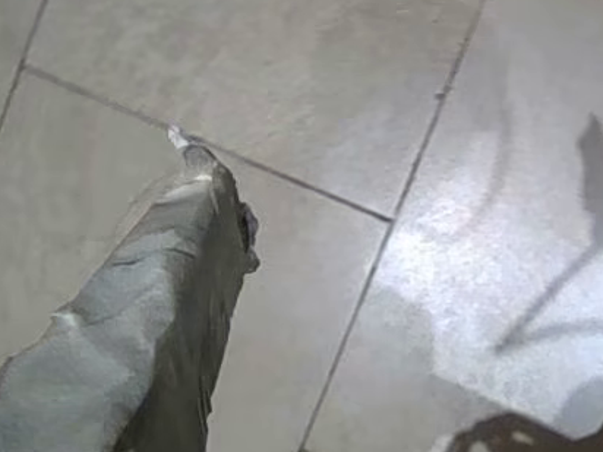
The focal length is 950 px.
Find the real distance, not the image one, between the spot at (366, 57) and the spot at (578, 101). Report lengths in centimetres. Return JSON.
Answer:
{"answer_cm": 18.2}
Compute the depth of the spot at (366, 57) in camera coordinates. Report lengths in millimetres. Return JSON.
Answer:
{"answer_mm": 808}
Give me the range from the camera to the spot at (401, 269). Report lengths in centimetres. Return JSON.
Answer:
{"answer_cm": 80.2}
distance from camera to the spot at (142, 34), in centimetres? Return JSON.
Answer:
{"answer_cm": 85.3}
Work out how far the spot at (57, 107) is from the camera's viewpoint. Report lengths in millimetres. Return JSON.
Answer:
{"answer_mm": 874}
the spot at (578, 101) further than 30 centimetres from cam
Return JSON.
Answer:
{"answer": true}
